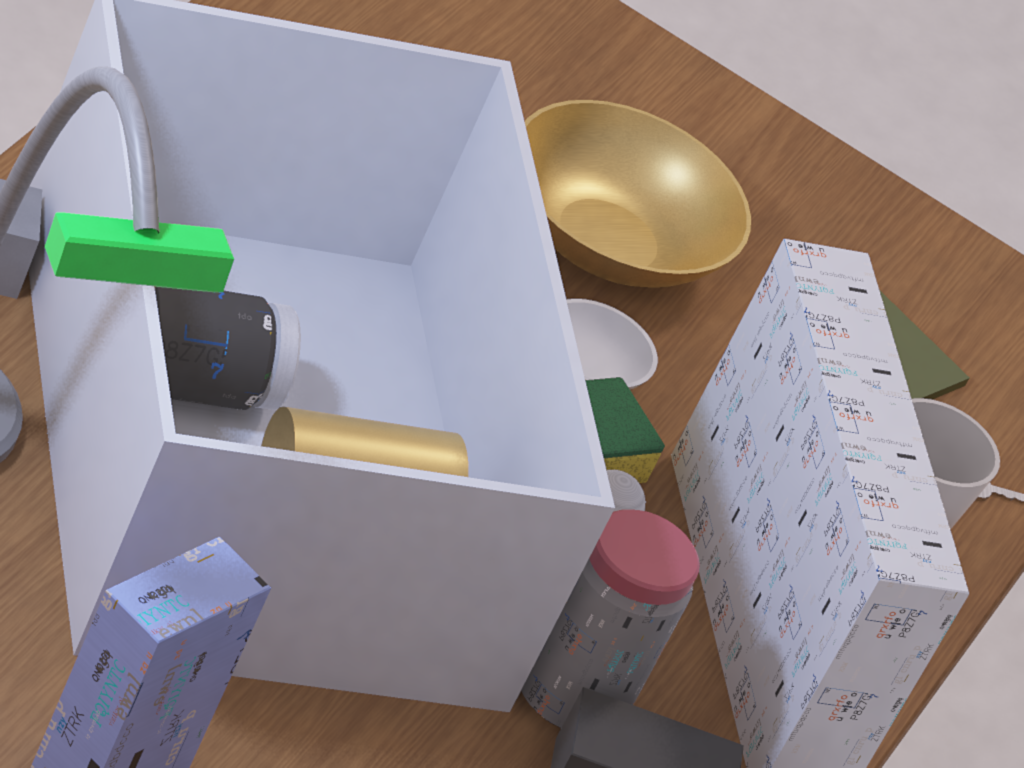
<question>Could you check if the bowl at [634, 194] is closer to the camera than 2 meters?</question>
<answer>No</answer>
<question>Quick one: depth of point [294, 132]? I need it in m.</question>
<answer>It's about 2.85 meters away.</answer>
<question>Give the 3D distance separating the bowl at [634, 194] and point [992, 567]. I need it in m.</question>
<answer>Straight line: 0.35 meters.</answer>
